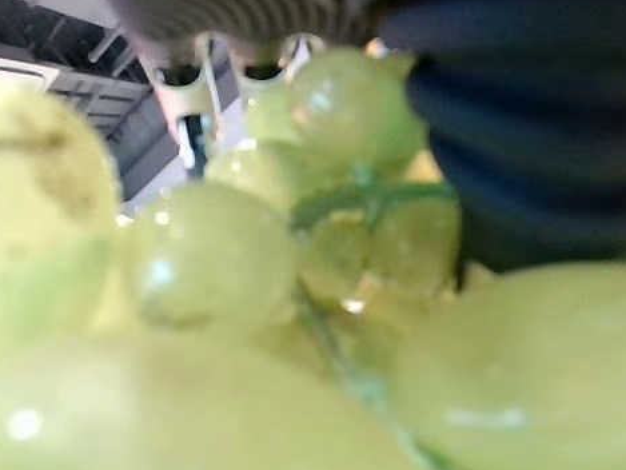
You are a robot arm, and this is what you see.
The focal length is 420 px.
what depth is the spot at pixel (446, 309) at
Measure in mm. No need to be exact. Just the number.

87

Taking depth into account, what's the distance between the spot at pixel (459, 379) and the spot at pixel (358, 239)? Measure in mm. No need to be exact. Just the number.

35

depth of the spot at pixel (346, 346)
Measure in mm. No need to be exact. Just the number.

89

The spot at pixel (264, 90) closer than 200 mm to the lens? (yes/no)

Yes.

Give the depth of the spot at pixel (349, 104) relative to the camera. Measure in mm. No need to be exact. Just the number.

74

